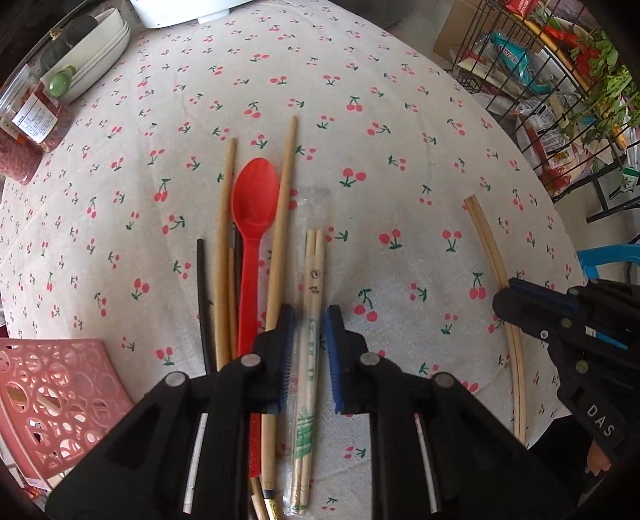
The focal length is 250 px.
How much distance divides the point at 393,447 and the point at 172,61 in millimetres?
325

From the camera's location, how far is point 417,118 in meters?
0.157

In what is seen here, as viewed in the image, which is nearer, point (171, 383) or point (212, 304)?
point (171, 383)

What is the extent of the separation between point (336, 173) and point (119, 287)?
16.0cm

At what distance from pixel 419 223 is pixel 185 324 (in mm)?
149

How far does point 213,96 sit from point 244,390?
20.1 centimetres

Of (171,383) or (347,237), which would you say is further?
(347,237)

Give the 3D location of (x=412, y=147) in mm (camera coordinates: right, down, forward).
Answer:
(72, -73, 150)

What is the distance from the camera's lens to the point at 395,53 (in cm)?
17.7

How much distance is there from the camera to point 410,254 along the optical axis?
0.134 meters

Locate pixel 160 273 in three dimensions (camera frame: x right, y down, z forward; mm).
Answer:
(-90, 13, 129)

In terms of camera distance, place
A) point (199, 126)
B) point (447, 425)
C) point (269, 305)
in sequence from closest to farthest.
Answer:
point (447, 425), point (269, 305), point (199, 126)

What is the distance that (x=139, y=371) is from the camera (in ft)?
0.377

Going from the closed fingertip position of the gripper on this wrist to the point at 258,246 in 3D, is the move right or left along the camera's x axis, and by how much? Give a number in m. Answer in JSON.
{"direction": "left", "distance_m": 0.027}

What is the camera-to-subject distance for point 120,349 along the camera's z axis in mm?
117

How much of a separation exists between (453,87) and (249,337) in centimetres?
26.6

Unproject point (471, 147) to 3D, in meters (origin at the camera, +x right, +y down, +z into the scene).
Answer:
(0.129, -0.083, 0.151)

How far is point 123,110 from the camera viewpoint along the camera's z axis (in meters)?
0.157

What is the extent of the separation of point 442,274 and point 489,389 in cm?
8.9

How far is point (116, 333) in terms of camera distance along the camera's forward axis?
0.119 meters

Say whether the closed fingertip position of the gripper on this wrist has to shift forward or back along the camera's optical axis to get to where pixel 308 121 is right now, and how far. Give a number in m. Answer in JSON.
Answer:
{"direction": "forward", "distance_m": 0.023}

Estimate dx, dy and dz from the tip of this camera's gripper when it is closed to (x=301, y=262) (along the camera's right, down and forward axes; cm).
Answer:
(-0.4, -2.9, 0.2)

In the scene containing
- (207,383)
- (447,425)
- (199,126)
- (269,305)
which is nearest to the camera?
(447,425)

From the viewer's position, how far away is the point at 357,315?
0.127m

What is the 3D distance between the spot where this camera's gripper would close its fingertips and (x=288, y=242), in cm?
4.1

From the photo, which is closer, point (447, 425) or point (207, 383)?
point (447, 425)

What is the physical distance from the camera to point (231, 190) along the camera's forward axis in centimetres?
14.0
